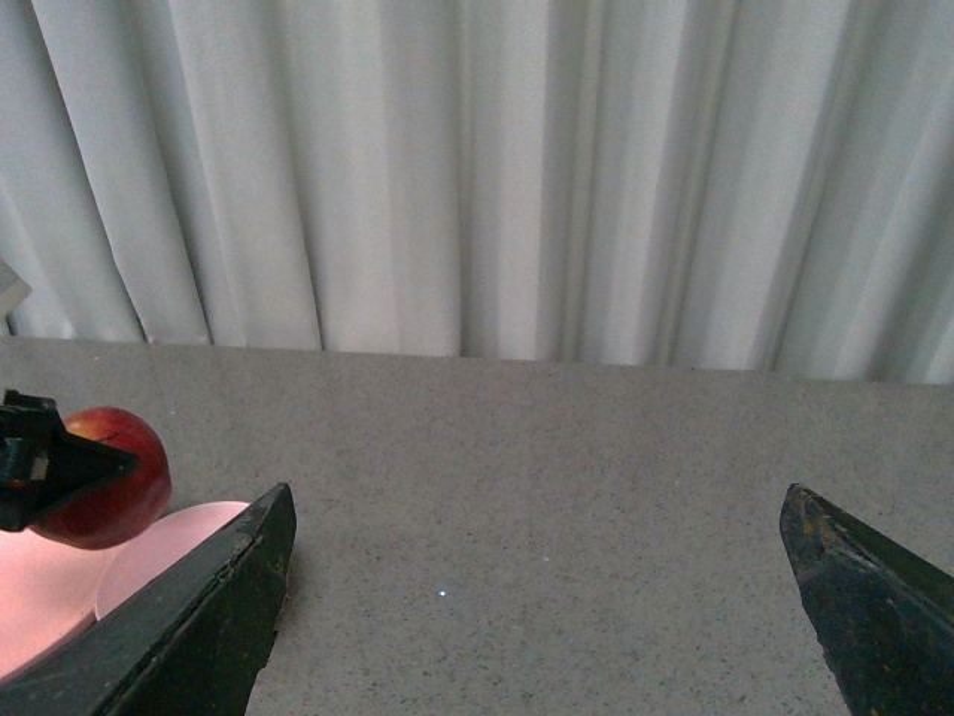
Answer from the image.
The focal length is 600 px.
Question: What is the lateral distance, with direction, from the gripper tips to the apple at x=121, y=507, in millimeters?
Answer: 212 to the left

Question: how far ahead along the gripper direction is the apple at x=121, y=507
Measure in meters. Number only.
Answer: 0.173

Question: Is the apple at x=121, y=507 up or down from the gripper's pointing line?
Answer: down

